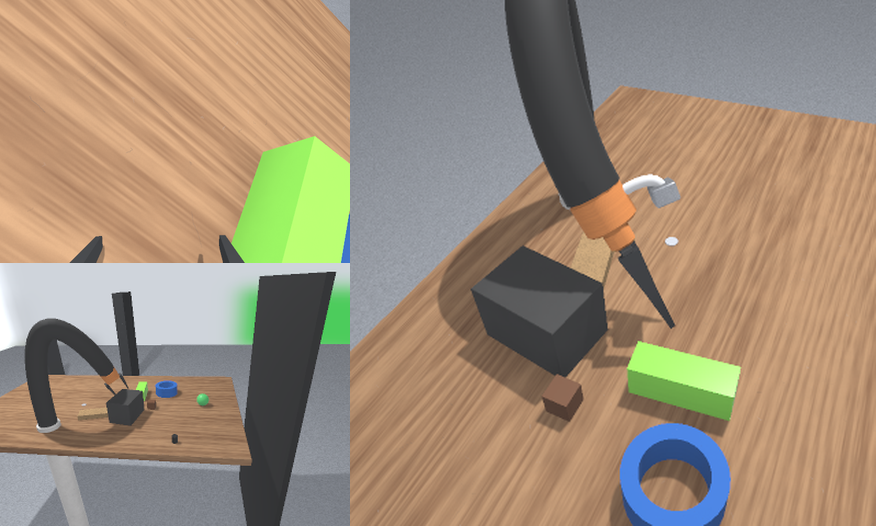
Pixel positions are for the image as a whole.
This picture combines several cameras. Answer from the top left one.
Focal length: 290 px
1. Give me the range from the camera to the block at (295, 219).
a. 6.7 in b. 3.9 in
a.
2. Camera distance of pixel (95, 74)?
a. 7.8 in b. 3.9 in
a.
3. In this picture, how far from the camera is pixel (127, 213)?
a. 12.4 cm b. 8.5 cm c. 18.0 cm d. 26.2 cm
c.
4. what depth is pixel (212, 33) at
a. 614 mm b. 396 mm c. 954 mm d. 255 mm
d.
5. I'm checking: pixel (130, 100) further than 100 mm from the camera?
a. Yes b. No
a.
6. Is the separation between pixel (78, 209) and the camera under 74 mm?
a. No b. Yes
a.
